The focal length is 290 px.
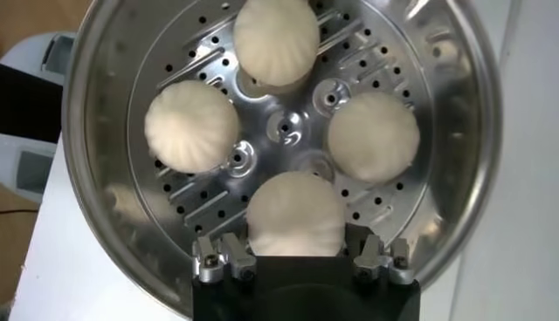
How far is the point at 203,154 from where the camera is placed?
22.6 centimetres

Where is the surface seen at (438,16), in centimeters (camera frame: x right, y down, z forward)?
(11.3, -10.7, 20.7)

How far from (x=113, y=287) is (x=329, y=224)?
0.344 m

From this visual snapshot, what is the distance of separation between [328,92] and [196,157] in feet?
0.427

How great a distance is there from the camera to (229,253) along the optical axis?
15.6 centimetres

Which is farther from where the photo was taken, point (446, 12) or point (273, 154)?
point (273, 154)

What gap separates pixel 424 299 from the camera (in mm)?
411

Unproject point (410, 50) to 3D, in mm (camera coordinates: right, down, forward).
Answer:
(113, -101, 255)

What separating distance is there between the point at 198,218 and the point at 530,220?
0.468 meters

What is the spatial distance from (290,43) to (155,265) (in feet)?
0.637

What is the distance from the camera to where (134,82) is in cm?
25.7

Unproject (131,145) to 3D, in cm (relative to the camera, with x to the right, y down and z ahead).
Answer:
(-13.3, -1.6, 25.3)

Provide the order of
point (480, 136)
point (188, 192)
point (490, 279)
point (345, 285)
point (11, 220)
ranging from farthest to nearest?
point (11, 220), point (490, 279), point (188, 192), point (480, 136), point (345, 285)

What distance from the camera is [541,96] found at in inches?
16.86

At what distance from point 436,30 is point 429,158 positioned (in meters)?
0.107

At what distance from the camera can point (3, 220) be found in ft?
3.775

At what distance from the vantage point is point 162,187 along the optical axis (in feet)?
0.840

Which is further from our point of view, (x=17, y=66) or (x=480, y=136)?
(x=17, y=66)

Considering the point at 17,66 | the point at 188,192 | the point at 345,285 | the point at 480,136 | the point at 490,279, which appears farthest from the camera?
the point at 17,66

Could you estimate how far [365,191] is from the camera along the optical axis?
0.265 meters

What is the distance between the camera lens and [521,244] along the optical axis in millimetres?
418

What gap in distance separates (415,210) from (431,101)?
0.323 feet

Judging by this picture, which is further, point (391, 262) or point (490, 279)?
point (490, 279)
